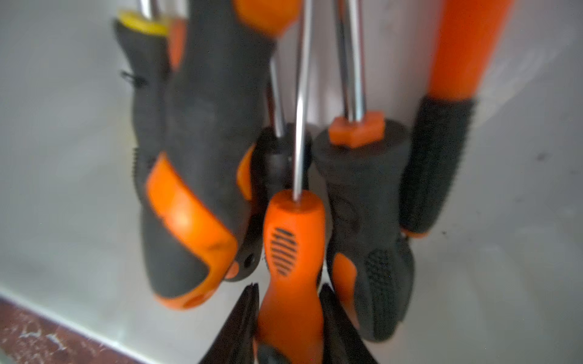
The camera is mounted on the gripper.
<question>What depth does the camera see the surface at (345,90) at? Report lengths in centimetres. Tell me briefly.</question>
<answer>The camera depth at the surface at (345,90) is 6.0 cm.</answer>
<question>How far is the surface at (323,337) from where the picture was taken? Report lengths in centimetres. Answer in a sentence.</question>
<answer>The range from the camera to the surface at (323,337) is 7.3 cm.</answer>
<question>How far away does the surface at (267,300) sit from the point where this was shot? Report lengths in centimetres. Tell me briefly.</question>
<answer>The surface at (267,300) sits 7.4 cm from the camera.</answer>
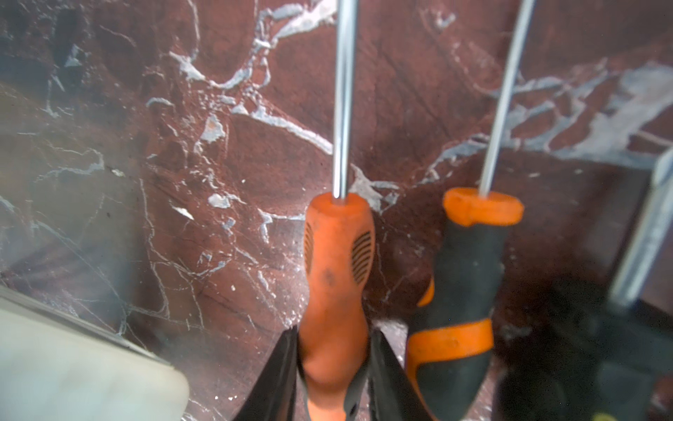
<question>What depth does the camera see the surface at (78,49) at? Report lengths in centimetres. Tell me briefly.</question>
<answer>The camera depth at the surface at (78,49) is 12.2 cm.</answer>
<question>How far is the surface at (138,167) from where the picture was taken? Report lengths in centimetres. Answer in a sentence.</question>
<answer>The range from the camera to the surface at (138,167) is 13.3 cm.</answer>
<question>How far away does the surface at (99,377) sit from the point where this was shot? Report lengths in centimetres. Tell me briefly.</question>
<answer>The surface at (99,377) sits 9.6 cm from the camera.</answer>
